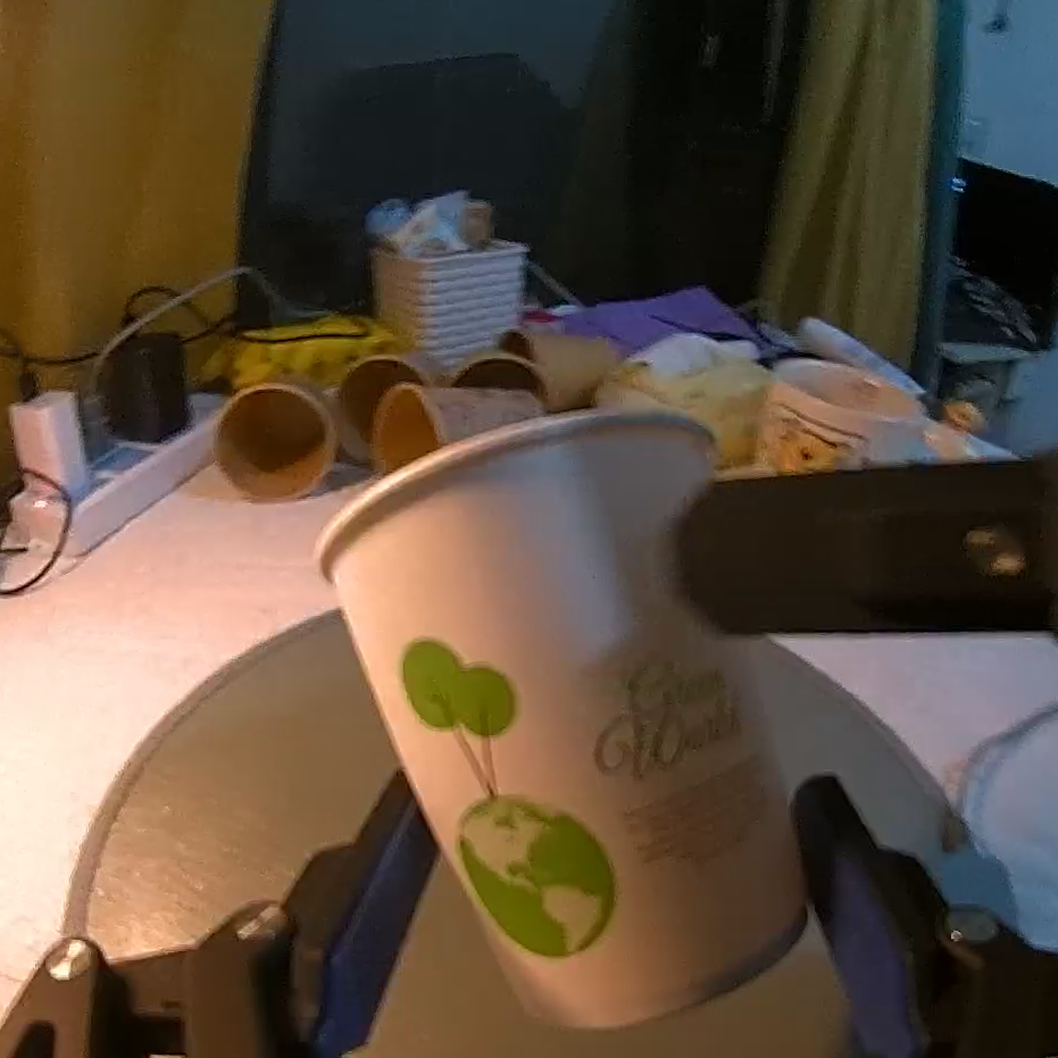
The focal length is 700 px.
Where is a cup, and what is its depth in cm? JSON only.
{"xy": [580, 738], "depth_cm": 8.6}
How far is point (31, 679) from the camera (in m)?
0.233
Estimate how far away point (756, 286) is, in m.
1.080
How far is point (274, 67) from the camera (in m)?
0.385
